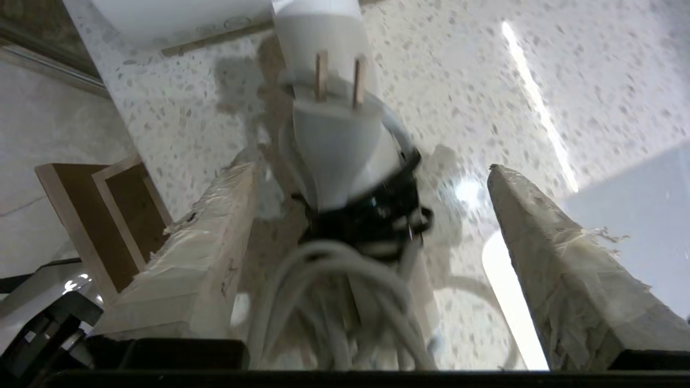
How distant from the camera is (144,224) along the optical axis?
0.63m

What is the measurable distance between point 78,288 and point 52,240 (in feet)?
0.96

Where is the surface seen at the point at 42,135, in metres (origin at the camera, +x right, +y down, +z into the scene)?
(-0.764, -0.150, 0.866)

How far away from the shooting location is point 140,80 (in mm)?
160

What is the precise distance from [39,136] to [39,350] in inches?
19.97

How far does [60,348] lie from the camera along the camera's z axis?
2.431ft

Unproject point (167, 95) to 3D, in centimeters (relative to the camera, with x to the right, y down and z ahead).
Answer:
(-8.4, -4.7, 16.2)

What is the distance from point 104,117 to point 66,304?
17.63 inches

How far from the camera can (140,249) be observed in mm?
588

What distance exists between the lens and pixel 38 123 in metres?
0.86

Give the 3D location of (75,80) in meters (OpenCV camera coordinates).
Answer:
(-0.665, -0.282, 0.845)

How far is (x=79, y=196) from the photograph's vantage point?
0.53m

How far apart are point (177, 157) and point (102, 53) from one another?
0.187ft

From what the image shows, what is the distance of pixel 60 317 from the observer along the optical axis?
0.73 meters

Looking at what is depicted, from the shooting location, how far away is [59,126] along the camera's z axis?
2.840ft

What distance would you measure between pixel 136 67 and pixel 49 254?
1008 mm

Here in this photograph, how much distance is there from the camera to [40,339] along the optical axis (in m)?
0.73
